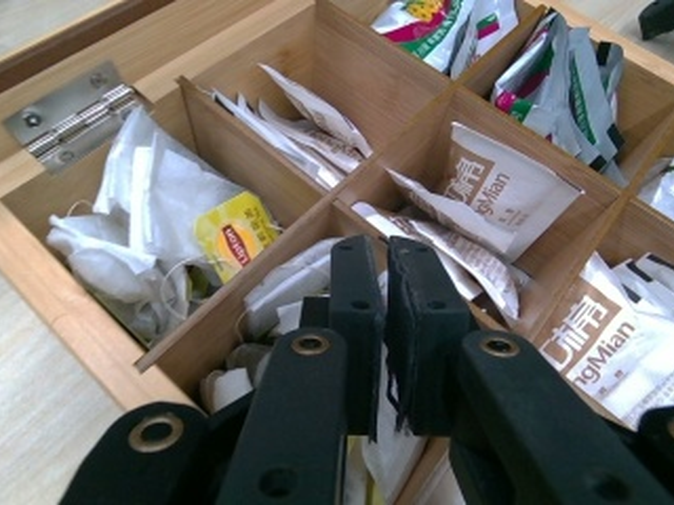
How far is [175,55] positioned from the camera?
0.16 metres

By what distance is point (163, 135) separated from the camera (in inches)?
5.98

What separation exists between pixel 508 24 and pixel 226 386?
188 mm

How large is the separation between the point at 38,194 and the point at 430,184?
13.8 cm

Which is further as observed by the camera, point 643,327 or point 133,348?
point 643,327

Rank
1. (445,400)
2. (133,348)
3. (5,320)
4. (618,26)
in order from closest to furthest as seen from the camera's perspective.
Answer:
1. (445,400)
2. (133,348)
3. (5,320)
4. (618,26)

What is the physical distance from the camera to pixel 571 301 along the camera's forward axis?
0.491ft

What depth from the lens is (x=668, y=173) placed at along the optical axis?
0.18m

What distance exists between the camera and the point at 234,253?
0.473 feet

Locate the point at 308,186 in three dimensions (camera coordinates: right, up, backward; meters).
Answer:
(-0.009, 0.021, -0.143)

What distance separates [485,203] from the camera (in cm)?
17.4

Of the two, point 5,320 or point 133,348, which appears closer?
point 133,348

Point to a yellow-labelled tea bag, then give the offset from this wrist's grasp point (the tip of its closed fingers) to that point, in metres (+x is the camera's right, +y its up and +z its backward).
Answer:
(234, 238), offset (-0.044, 0.011, -0.034)

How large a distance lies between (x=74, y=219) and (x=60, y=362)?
8.0 cm

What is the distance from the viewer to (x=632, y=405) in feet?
0.48

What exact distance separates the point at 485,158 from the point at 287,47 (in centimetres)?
9.2

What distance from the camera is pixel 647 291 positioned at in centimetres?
15.8

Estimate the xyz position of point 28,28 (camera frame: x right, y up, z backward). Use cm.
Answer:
(-18.4, 13.4, -27.0)
